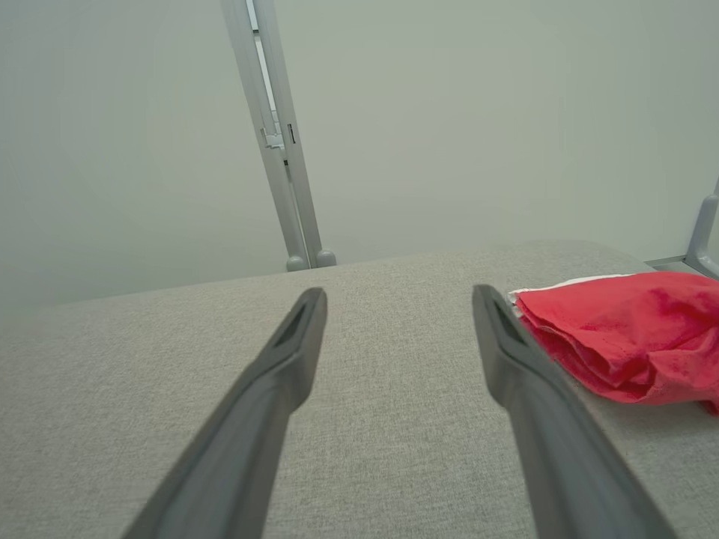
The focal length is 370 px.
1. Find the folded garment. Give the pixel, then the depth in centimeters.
<670, 336>, 20.3 centimeters
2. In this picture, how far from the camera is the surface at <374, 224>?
That's 73.2 centimeters.
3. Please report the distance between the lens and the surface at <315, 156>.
Roughly 65.6 centimeters from the viewpoint.
